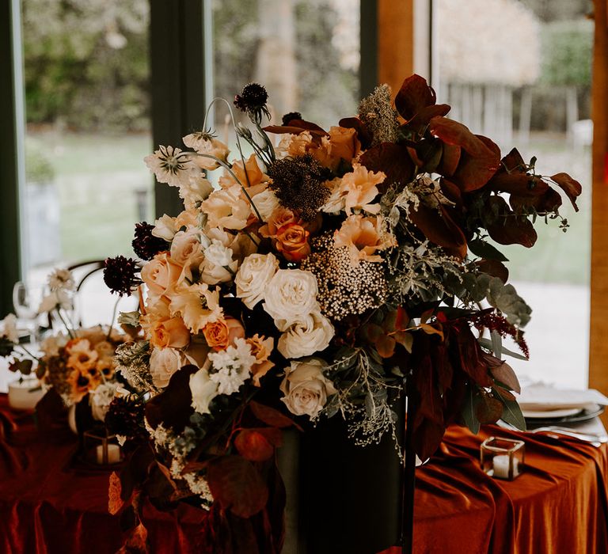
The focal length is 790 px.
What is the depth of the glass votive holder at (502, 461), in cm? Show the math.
Edges: (480, 458), (524, 458)
Physical size ≈ 8.5 cm
Size in pixels = 524 - 480 = 44 px
Depth = focal length * physical size / size in pixels = 790 * 8.5 / 44 = 152.6 cm
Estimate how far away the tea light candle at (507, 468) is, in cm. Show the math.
Edges: (492, 467), (518, 467)
Physical size ≈ 5.1 cm
Size in pixels = 518 - 492 = 26 px
Depth = focal length * physical size / size in pixels = 790 * 5.1 / 26 = 155.0 cm
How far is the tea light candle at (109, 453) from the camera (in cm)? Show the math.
Edges: (95, 453), (120, 453)
Physical size ≈ 5.0 cm
Size in pixels = 120 - 95 = 25 px
Depth = focal length * physical size / size in pixels = 790 * 5.0 / 25 = 158.0 cm
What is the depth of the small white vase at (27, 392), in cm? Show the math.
Edges: (7, 392), (45, 392)
Physical size ≈ 9.3 cm
Size in pixels = 45 - 7 = 38 px
Depth = focal length * physical size / size in pixels = 790 * 9.3 / 38 = 193.3 cm
